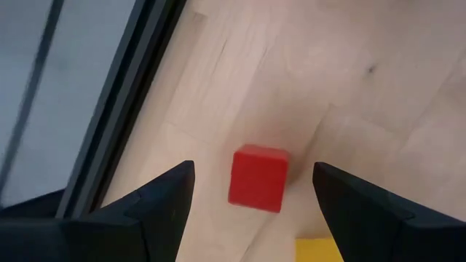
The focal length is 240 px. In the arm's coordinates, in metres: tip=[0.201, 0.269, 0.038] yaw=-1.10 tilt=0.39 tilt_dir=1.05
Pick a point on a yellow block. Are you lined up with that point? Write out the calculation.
Yellow block: pixel (318, 249)
Spot straight below the gripper: (259, 170)
Error right in the image ≈ 0.032 m
Error up in the image ≈ -0.051 m
Image right, in the arm's axes = (cos(yaw), sin(yaw)) = (cos(-1.10), sin(-1.10)) = (0.454, -0.891)
Image up, in the arm's axes = (-sin(yaw), cos(yaw)) = (0.891, 0.454)
Move = error right × image right + error up × image up = 0.032 × (0.454, -0.891) + (-0.051) × (0.891, 0.454) = (-0.031, -0.052) m
New position = tip + move = (0.201, 0.269) + (-0.031, -0.052) = (0.170, 0.217) m
Length of the move = √((-0.031)² + (-0.052)²) = 0.061 m
Lined up (within 0.02 m)? 0.061 ≥ 0.02, so no
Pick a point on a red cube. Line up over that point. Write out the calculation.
Red cube: pixel (258, 178)
Spot straight below the gripper: (259, 170)
Error right in the image ≈ 0.000 m
Error up in the image ≈ -0.004 m
Image right, in the arm's axes = (cos(yaw), sin(yaw)) = (cos(-1.10), sin(-1.10)) = (0.454, -0.891)
Image up, in the arm's axes = (-sin(yaw), cos(yaw)) = (0.891, 0.454)
Move = error right × image right + error up × image up = 0.000 × (0.454, -0.891) + (-0.004) × (0.891, 0.454) = (-0.004, -0.002) m
New position = tip + move = (0.201, 0.269) + (-0.004, -0.002) = (0.197, 0.267) m
Length of the move = √((-0.004)² + (-0.002)²) = 0.004 m
Already lined up (within 0.02 m)? 0.004 < 0.02, so yes
